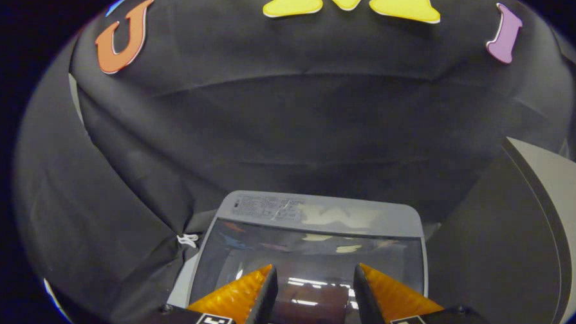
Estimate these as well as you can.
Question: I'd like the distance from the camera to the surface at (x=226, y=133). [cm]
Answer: 59.8 centimetres

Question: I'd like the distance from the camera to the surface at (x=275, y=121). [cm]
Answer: 55.0 centimetres

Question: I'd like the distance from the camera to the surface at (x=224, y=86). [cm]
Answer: 47.7 centimetres

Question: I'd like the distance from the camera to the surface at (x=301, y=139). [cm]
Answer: 58.8 centimetres

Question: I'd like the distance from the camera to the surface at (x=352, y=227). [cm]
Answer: 26.6 centimetres

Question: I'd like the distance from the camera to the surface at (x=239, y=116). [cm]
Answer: 54.8 centimetres

